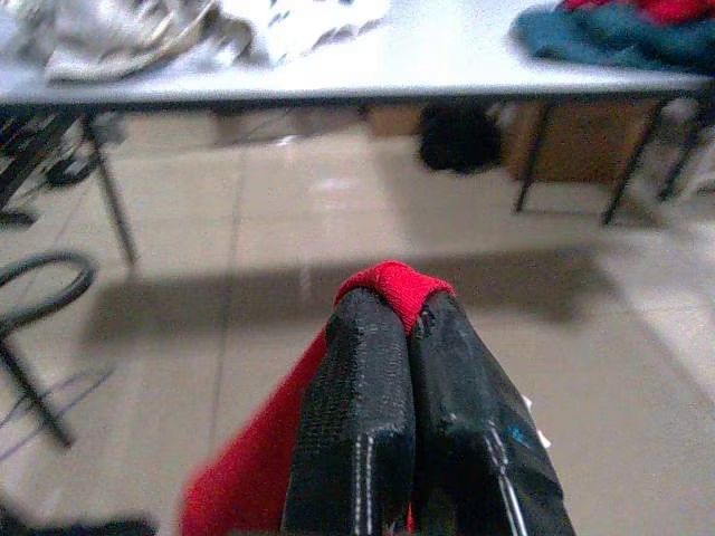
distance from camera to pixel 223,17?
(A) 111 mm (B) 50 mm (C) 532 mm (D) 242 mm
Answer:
(C) 532 mm
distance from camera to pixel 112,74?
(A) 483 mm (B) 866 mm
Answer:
(A) 483 mm
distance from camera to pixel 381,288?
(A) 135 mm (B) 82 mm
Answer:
(B) 82 mm
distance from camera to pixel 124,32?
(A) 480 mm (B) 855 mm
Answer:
(A) 480 mm
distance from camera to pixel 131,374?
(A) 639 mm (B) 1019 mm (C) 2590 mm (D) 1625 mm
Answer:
(B) 1019 mm
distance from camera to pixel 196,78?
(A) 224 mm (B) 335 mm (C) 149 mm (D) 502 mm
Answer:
(D) 502 mm
